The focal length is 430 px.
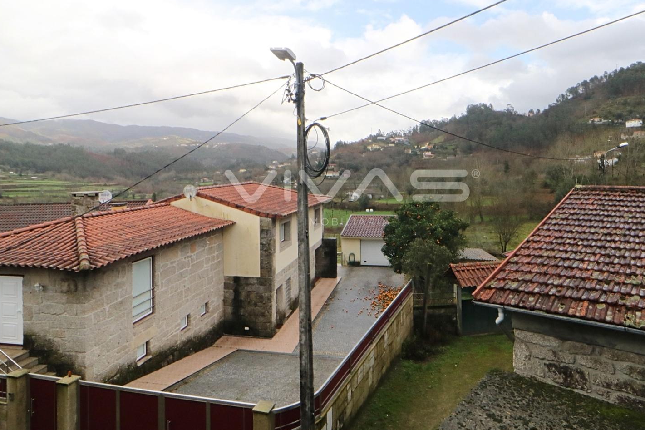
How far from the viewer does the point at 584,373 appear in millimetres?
4879

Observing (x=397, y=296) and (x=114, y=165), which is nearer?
(x=397, y=296)

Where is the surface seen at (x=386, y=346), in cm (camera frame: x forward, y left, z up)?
(1114, -168, -340)

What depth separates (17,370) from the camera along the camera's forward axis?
7.67 m

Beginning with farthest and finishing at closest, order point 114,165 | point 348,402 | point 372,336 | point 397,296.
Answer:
point 114,165
point 397,296
point 372,336
point 348,402

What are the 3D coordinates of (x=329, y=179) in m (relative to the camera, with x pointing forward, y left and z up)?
(35.62, -0.69, 3.01)

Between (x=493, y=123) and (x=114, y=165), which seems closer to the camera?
(x=114, y=165)

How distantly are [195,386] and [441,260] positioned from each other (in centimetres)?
809

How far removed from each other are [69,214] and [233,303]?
762 centimetres

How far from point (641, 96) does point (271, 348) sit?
54.6 meters

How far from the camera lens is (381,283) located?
21756 mm

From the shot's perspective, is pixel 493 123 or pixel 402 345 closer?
pixel 402 345

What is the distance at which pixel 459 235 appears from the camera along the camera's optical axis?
1632cm

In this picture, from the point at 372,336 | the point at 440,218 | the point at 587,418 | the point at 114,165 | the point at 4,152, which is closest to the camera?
the point at 587,418

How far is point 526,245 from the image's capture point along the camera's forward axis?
6391 millimetres

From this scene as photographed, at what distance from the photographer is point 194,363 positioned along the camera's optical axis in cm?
1247

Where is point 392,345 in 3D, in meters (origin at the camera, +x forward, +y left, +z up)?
(11.75, -1.95, -3.56)

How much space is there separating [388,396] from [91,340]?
6.60 m

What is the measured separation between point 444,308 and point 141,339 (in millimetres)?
9406

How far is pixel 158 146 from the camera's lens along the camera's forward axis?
61290mm

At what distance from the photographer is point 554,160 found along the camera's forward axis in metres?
27.3

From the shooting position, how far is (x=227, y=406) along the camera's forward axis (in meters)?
6.60

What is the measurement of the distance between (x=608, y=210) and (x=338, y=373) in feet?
18.4
